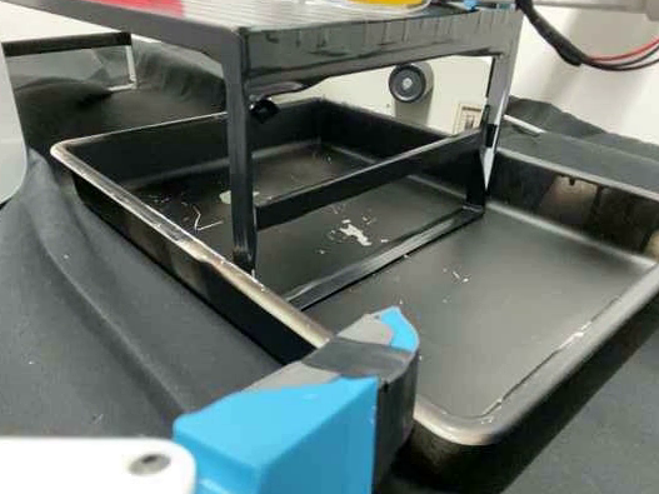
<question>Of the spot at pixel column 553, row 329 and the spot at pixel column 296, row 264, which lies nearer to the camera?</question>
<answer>The spot at pixel column 553, row 329</answer>
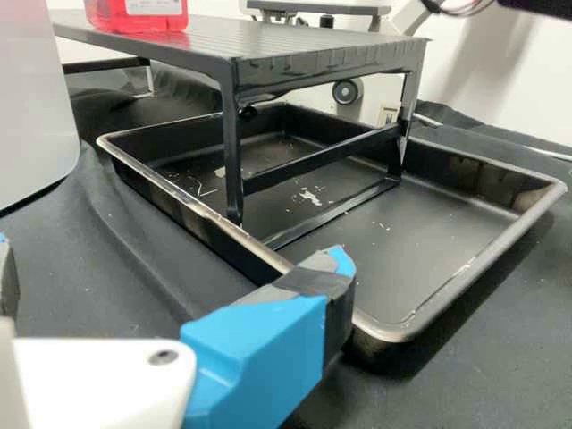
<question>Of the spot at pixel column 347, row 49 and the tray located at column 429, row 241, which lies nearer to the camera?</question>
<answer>The spot at pixel column 347, row 49</answer>
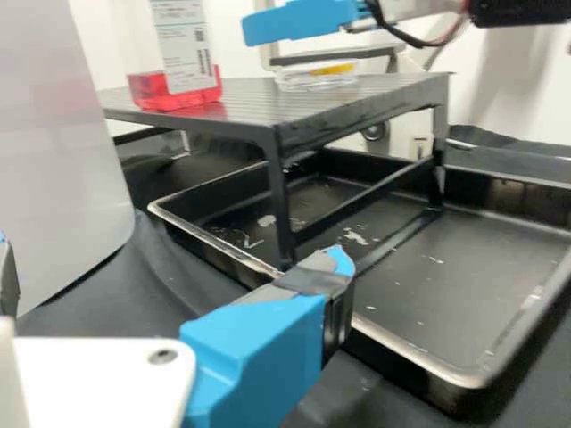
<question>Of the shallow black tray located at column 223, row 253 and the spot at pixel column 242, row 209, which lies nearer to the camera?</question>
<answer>The shallow black tray located at column 223, row 253</answer>
